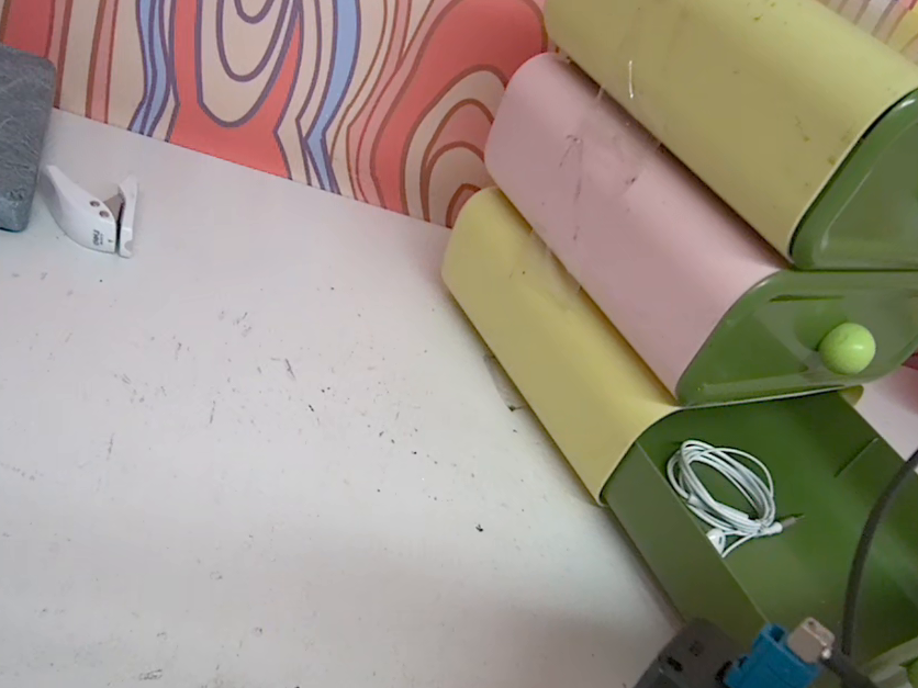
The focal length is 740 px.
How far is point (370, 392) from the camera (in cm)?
41.3
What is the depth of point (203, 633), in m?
0.283
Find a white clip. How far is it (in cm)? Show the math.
Pixel: (93, 221)
Opposite edges: (50, 206), (134, 218)
Apparent size = √((134 - 50)² + (218 - 206)²) = 85 px
Real size ≈ 4.6 cm
Depth = focal length · real size / apparent size = 740 · 4.6 / 85 = 40.0 cm
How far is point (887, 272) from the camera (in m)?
0.335
